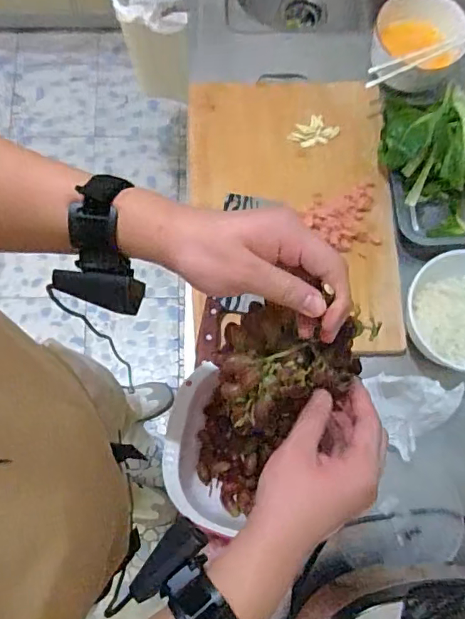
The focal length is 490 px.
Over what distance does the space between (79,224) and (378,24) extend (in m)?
0.79

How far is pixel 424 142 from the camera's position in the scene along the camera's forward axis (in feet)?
2.71

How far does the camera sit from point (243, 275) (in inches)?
13.66

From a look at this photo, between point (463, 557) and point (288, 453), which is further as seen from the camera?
point (463, 557)

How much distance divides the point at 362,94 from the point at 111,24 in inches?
54.36

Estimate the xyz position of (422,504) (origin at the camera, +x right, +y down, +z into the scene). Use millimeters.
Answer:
(281, 291, 717)

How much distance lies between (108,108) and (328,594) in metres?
1.81

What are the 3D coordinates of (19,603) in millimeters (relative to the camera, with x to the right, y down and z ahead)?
(-121, 167, 256)

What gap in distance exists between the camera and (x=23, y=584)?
0.853ft

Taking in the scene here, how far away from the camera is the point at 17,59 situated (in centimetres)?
189.9

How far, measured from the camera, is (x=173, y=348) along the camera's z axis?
5.293 ft

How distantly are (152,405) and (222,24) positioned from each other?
3.205ft

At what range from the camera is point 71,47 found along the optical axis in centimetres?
196.9

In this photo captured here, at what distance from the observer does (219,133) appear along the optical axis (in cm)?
92.7

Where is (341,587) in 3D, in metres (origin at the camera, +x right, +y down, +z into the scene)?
(0.147, 0.375, 0.632)

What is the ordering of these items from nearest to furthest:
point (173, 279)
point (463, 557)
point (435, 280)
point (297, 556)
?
point (297, 556), point (463, 557), point (435, 280), point (173, 279)

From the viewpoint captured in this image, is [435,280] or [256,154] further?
[256,154]

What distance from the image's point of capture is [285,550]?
34.6cm

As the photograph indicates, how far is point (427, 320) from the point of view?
765 mm

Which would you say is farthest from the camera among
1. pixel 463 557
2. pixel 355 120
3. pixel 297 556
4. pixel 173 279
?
pixel 173 279

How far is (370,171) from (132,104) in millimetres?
1305

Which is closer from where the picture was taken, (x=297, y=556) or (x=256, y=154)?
(x=297, y=556)

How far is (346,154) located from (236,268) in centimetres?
61.3
